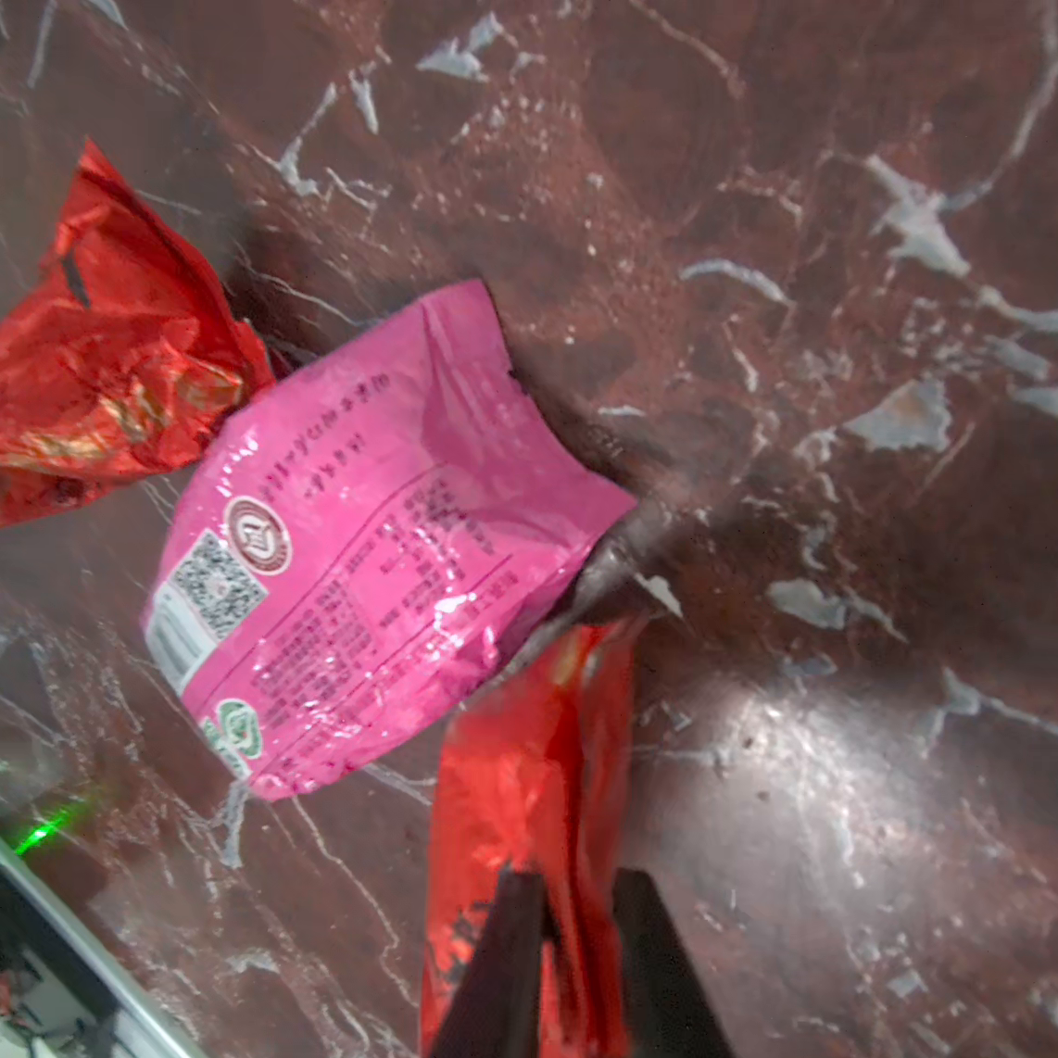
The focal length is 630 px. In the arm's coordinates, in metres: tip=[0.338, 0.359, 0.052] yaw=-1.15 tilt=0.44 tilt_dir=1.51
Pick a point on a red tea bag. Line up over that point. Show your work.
Red tea bag: pixel (92, 396)
Going straight down, the gripper lands at: (650, 758)
Error right in the image ≈ -0.119 m
Error up in the image ≈ 0.067 m
Image right, in the arm's axes = (cos(yaw), sin(yaw)) = (cos(-1.15), sin(-1.15)) = (0.408, -0.913)
Image up, in the arm's axes = (-sin(yaw), cos(yaw)) = (0.913, 0.408)
Move = error right × image right + error up × image up = -0.119 × (0.408, -0.913) + 0.067 × (0.913, 0.408) = (0.013, 0.136) m
New position = tip + move = (0.338, 0.359) + (0.013, 0.136) = (0.351, 0.495) m
Distance to move = √(0.013² + 0.136²) = 0.137 m
Lined up before the move (within 0.02 m)? 0.137 ≥ 0.02, so no
